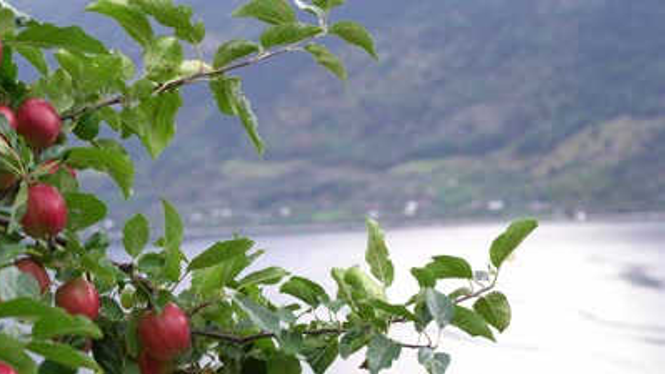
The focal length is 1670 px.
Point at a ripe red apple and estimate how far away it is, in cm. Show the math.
Position in the image: (165, 333)
Endpoints: (140, 346), (187, 319)
Size in pixels = sqrt((187 - 140)^2 + (346 - 319)^2) = 54 px
Real size: about 6.2 cm
Distance = focal length * real size / size in pixels = 1670 * 6.2 / 54 = 191.7 cm
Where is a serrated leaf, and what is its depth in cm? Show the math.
Position in the image: (379, 254)
Endpoints: (369, 219), (387, 286)
Size in pixels = sqrt((387 - 369)^2 + (286 - 219)^2) = 69 px
Real size: about 8.7 cm
Distance = focal length * real size / size in pixels = 1670 * 8.7 / 69 = 210.6 cm
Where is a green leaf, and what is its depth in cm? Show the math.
Position in the image: (59, 39)
Endpoints: (15, 35), (105, 47)
Size in pixels = sqrt((105 - 15)^2 + (47 - 35)^2) = 91 px
Real size: about 10.2 cm
Distance = focal length * real size / size in pixels = 1670 * 10.2 / 91 = 187.2 cm
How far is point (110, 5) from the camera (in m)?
2.02
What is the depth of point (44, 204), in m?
1.80
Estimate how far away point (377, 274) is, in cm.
211.0
